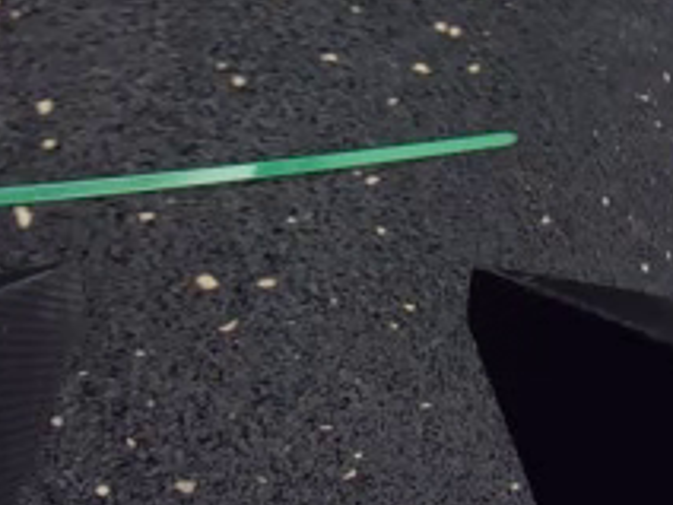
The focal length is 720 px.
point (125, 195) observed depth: 0.21 m
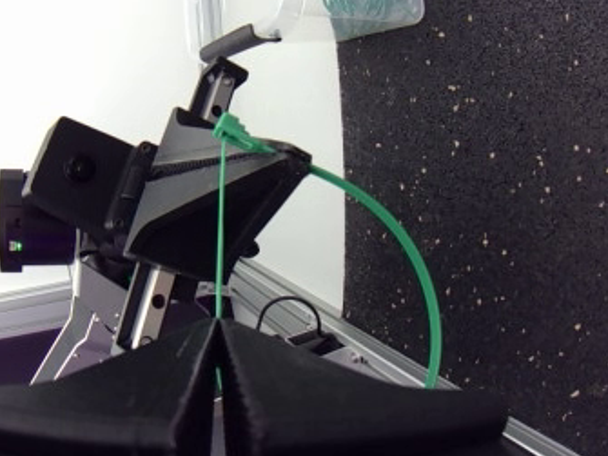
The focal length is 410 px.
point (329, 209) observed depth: 0.55 m
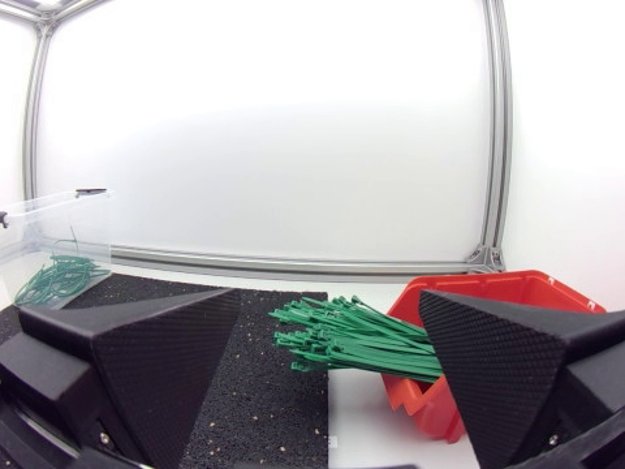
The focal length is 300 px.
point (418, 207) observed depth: 0.61 m
